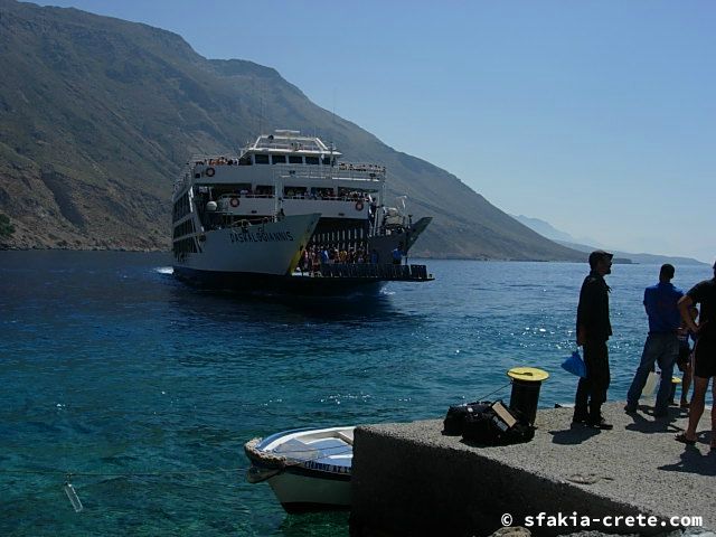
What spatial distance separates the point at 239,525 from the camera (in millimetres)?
7820

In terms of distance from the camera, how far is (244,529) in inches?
303

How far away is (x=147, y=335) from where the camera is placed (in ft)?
77.0

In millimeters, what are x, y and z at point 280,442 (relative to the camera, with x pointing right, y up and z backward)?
(-889, -1990, -8219)

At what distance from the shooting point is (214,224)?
40969mm

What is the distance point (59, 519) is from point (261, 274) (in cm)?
2770

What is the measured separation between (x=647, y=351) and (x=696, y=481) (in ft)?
9.49

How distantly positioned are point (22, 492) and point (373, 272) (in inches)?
956

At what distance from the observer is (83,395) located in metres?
13.9

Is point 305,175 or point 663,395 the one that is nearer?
point 663,395

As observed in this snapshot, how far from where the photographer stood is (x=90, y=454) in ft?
33.5

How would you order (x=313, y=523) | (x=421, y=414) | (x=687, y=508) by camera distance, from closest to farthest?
1. (x=687, y=508)
2. (x=313, y=523)
3. (x=421, y=414)

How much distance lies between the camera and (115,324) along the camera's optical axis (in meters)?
26.1

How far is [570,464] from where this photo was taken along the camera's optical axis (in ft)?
19.6

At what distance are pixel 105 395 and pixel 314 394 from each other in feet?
13.4

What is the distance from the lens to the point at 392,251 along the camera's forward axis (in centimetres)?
3647

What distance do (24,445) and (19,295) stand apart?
30085 mm

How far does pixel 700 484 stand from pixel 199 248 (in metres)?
39.7

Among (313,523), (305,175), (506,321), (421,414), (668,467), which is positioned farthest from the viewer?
(305,175)

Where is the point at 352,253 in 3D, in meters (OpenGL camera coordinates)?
(-0.26, 0.78, -37.19)

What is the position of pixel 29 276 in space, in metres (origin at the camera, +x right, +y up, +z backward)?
(-25.00, -0.64, -54.72)

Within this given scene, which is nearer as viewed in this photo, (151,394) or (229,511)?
(229,511)

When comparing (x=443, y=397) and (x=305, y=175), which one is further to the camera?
(x=305, y=175)
